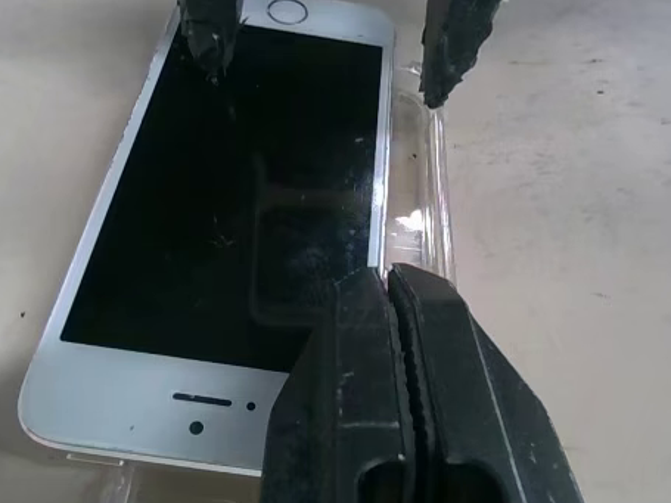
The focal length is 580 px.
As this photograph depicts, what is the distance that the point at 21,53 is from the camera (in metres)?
0.152

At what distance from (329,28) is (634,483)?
0.124m

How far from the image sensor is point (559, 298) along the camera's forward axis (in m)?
0.128

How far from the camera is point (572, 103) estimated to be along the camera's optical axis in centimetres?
16.5

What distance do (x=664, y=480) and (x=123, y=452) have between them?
0.322 ft

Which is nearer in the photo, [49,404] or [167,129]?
[49,404]

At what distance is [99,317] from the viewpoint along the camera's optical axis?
101 mm

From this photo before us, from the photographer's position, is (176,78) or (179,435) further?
(176,78)

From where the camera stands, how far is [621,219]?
0.469ft

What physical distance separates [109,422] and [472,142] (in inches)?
4.30

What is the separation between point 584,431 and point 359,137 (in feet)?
0.254

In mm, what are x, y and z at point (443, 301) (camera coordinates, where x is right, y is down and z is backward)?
(15, 7, -81)

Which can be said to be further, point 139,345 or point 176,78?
point 176,78

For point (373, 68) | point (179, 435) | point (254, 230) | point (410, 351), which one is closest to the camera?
point (410, 351)

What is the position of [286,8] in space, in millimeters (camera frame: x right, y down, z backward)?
(-13, -65, -154)

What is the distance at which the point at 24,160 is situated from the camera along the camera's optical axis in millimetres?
134

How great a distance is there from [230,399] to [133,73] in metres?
0.098

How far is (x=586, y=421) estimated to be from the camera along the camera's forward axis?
11.3 cm

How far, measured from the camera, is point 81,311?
0.101 meters

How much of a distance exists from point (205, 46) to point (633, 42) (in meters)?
0.138

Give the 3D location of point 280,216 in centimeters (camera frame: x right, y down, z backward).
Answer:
(-1.1, -0.7, -11.9)

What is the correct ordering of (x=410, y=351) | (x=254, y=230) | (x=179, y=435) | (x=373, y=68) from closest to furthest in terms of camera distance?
(x=410, y=351) < (x=179, y=435) < (x=254, y=230) < (x=373, y=68)

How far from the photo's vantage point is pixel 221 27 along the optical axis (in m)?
0.123
